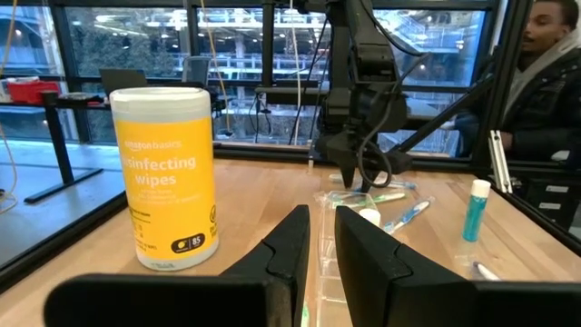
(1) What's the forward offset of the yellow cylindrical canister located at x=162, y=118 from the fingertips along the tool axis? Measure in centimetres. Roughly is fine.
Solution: 20 cm
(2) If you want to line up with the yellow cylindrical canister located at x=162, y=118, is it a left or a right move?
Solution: Left
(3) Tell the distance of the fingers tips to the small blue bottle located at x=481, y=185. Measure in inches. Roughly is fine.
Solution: 16 in
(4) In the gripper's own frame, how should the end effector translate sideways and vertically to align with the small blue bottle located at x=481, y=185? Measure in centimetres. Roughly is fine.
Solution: 26 cm to the right, 12 cm down
